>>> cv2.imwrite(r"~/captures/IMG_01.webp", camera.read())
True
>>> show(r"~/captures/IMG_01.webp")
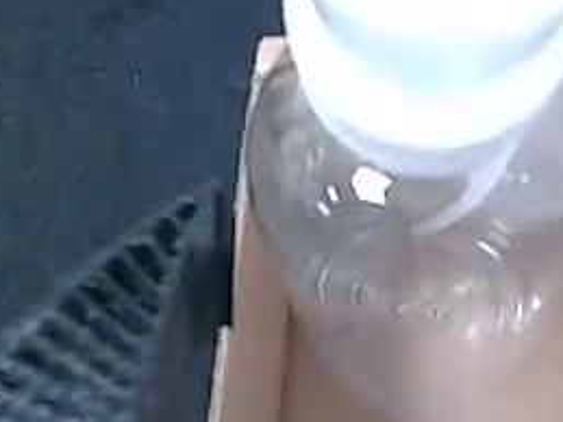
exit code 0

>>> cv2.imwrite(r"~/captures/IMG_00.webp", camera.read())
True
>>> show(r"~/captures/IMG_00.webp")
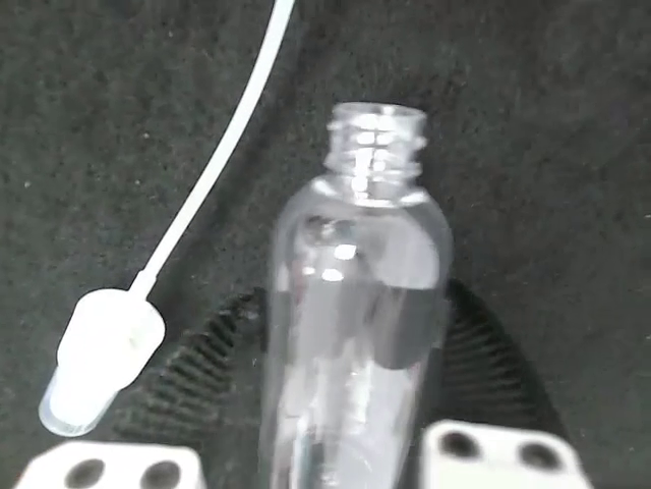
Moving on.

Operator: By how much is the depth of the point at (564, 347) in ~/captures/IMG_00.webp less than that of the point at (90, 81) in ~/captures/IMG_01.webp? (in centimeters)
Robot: 8.1 cm.
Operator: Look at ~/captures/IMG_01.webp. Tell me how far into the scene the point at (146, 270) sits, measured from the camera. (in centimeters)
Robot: Approximately 11.4 cm.
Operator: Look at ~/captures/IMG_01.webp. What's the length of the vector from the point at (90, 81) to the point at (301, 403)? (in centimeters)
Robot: Approximately 8.6 cm.
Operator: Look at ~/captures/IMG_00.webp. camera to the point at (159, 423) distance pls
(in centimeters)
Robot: Approximately 8.7 cm.
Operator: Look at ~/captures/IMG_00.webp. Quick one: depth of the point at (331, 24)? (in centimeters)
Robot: Approximately 10.4 cm.
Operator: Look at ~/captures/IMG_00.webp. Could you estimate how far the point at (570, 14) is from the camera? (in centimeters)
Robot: Approximately 10.6 cm.
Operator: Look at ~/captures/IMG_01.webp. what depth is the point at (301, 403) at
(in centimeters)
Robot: Approximately 19.9 cm.
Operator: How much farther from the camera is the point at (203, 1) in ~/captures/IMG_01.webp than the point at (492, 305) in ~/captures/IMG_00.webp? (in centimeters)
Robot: 9.1 cm.
